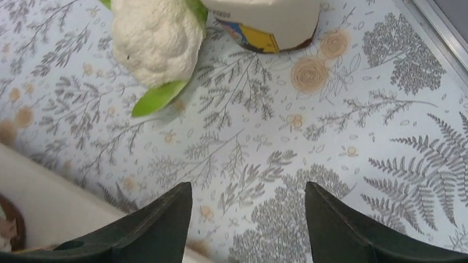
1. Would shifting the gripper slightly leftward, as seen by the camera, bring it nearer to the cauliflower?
yes
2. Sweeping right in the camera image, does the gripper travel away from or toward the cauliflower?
away from
